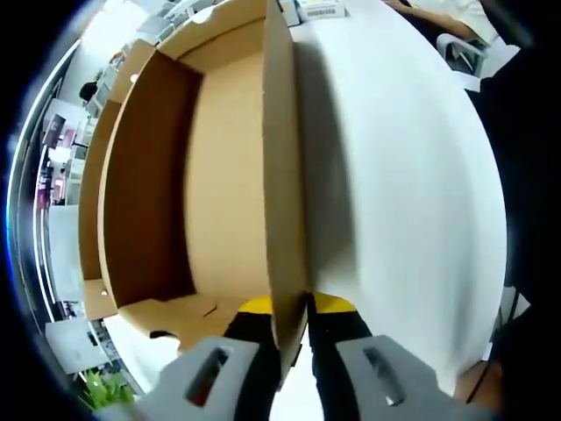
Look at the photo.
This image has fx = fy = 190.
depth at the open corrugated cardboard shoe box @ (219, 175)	17.6 centimetres
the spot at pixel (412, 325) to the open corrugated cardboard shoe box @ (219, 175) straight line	23.7 centimetres
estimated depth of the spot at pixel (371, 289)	13.2 centimetres
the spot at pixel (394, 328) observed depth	12.3 centimetres
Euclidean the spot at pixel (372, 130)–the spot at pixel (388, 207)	6.7 centimetres
